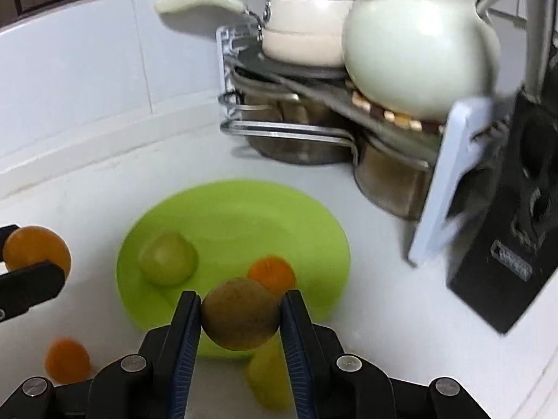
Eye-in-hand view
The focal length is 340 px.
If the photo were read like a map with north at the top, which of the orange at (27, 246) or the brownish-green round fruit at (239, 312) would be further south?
the brownish-green round fruit
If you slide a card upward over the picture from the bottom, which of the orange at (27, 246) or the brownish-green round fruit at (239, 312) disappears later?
the orange
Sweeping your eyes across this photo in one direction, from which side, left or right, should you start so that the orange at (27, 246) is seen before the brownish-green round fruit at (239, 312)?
left
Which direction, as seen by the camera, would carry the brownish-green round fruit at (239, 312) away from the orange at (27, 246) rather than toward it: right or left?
right
